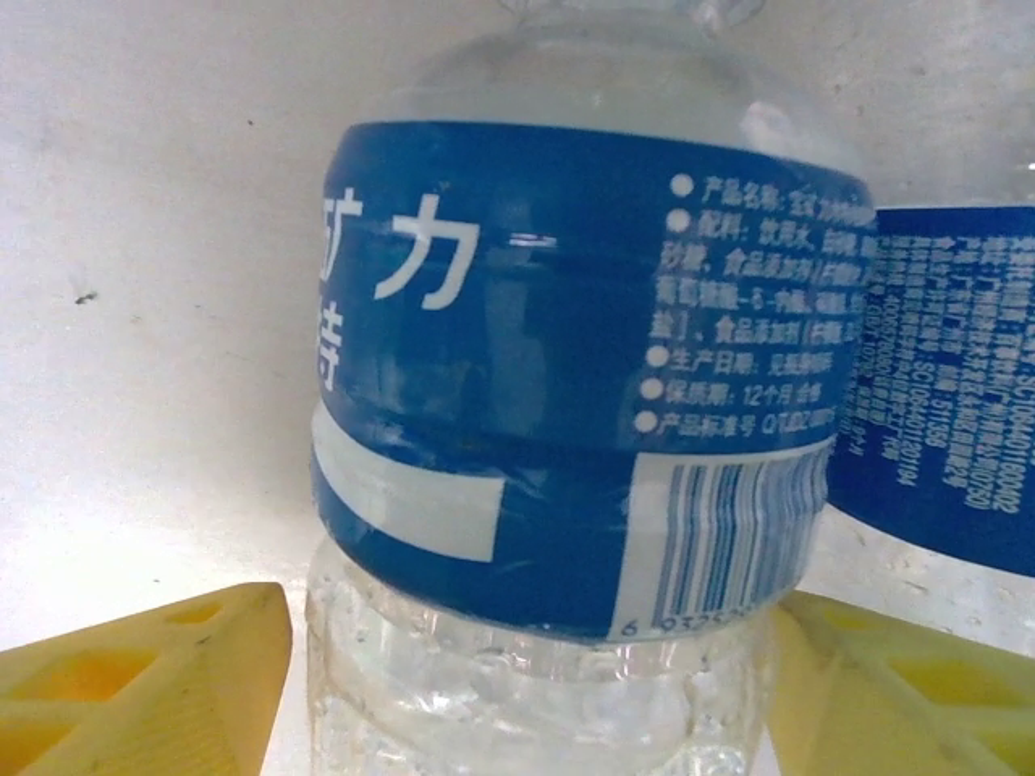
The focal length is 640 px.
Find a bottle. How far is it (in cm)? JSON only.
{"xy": [602, 243], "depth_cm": 5.2}
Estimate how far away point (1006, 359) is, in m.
0.069
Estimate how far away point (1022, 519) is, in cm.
7.1
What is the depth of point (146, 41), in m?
0.099
